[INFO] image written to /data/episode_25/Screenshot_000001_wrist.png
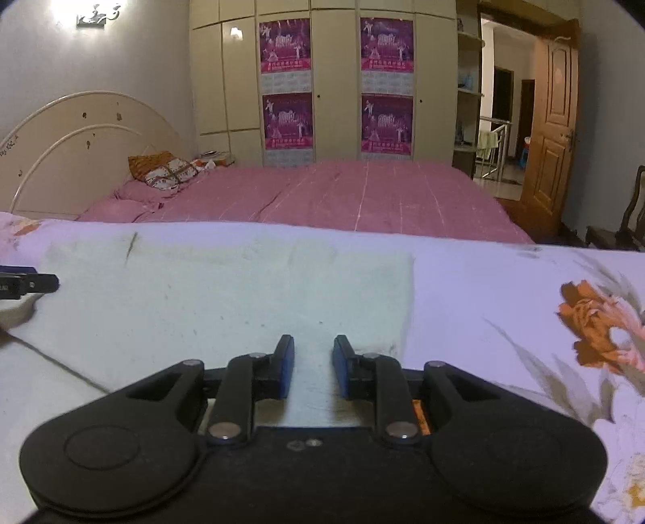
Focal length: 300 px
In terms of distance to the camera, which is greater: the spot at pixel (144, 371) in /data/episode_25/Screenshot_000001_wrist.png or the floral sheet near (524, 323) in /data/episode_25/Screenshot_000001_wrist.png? floral sheet near (524, 323) in /data/episode_25/Screenshot_000001_wrist.png
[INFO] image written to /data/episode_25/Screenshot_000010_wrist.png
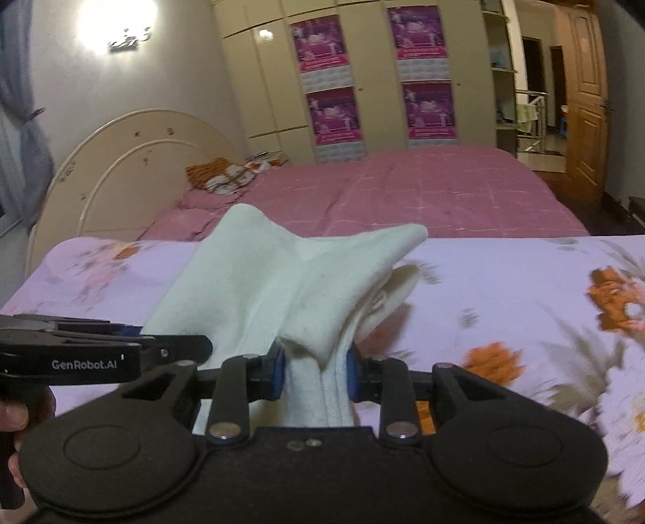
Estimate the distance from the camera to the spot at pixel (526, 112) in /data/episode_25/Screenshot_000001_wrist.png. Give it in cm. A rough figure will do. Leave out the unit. 425
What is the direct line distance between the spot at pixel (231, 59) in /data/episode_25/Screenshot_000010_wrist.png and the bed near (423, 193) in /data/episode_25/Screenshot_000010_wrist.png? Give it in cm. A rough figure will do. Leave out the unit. 201
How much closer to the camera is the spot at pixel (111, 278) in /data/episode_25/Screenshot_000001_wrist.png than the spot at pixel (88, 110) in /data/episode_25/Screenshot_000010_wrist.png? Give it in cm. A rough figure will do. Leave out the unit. 76
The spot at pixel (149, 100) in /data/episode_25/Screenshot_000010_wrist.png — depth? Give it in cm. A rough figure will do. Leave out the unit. 131
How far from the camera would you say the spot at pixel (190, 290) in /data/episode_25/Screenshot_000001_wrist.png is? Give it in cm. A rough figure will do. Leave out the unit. 19
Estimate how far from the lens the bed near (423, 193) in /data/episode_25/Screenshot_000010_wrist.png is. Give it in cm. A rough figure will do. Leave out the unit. 109
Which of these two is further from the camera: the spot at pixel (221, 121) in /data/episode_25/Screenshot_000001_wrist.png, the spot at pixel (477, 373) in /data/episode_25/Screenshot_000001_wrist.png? spot at pixel (221, 121) in /data/episode_25/Screenshot_000001_wrist.png
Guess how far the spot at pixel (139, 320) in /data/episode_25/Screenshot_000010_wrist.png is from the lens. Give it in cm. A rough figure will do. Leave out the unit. 34
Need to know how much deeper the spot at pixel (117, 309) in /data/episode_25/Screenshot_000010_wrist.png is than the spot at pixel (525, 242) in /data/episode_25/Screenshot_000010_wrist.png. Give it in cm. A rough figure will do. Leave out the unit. 5
